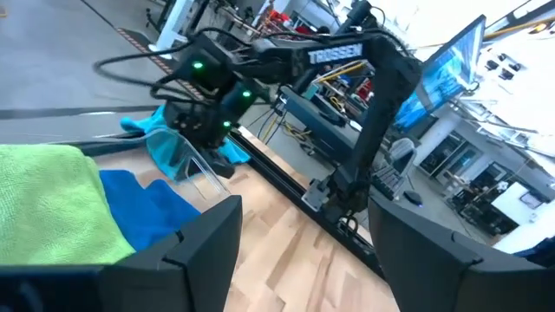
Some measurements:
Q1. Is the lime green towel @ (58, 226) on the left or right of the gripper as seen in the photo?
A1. left

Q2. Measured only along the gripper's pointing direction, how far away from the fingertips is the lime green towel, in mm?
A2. 97

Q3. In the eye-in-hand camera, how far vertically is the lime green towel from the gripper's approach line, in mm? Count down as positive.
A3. 74

